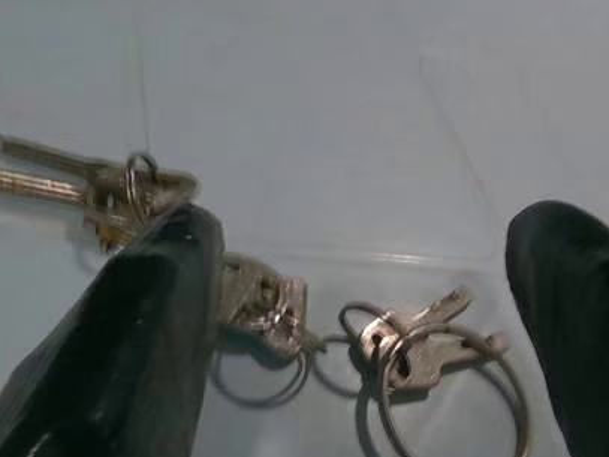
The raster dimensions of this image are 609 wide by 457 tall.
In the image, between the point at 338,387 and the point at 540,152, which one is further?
the point at 540,152

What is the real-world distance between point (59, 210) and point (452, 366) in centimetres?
10.3

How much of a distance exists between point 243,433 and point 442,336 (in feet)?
0.180

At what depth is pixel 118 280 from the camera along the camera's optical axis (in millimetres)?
72

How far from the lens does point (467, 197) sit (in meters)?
0.189

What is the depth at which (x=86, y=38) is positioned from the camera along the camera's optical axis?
0.616 ft

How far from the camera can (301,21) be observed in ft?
0.734

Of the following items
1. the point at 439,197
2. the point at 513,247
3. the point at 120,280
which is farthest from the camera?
the point at 439,197

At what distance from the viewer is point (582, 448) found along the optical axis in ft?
0.269

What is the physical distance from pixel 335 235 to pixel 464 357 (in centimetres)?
4.5

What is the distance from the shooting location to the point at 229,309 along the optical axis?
14.1 cm

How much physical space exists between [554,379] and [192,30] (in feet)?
0.533

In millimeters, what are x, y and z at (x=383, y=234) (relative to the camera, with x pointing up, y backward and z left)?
(-2, -169, -22)

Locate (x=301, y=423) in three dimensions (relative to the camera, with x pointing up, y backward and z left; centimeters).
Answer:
(-4.2, -13.5, 0.1)

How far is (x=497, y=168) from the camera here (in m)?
0.201

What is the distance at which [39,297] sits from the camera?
5.35 inches

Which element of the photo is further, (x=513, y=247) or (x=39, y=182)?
(x=39, y=182)

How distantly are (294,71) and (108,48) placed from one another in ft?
0.196

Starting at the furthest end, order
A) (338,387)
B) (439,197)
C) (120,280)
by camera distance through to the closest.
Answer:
(439,197)
(338,387)
(120,280)

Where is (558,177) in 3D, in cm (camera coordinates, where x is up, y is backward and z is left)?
(1.8, -20.6, -8.8)

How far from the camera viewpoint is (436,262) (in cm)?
16.8

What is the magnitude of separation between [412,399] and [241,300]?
0.046 meters

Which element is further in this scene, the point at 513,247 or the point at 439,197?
the point at 439,197
